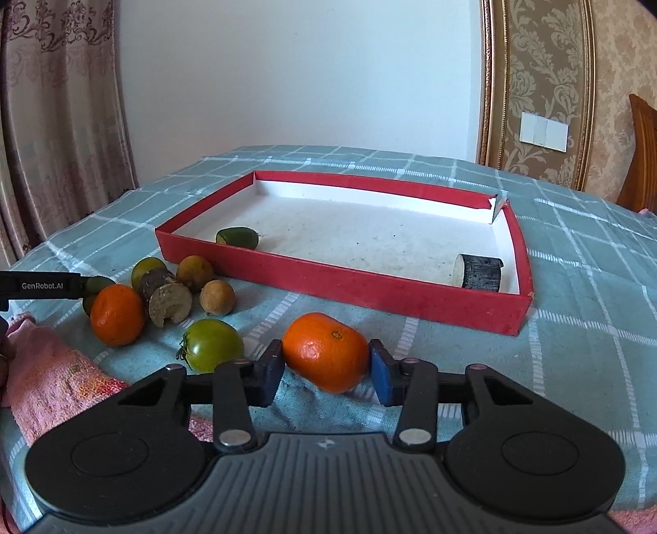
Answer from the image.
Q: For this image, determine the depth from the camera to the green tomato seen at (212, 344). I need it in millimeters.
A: 154 millimeters
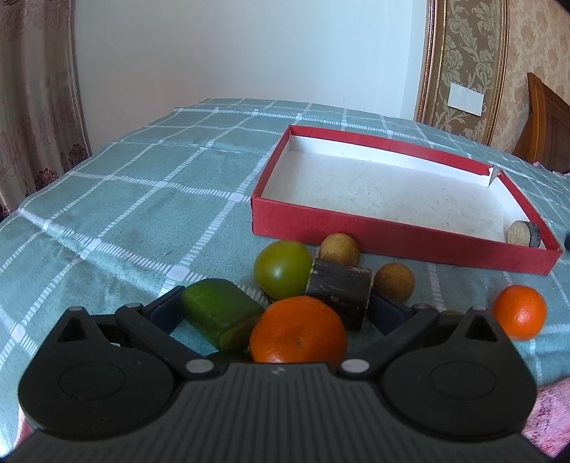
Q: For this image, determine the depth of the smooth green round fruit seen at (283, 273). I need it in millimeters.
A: 143 millimeters
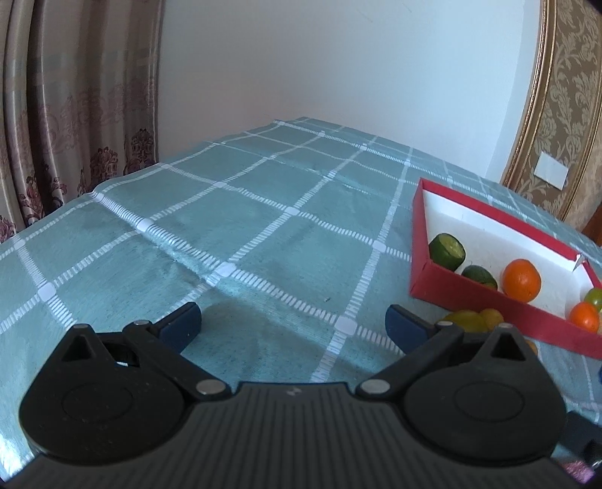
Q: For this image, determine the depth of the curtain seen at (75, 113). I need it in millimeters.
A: 510 millimeters
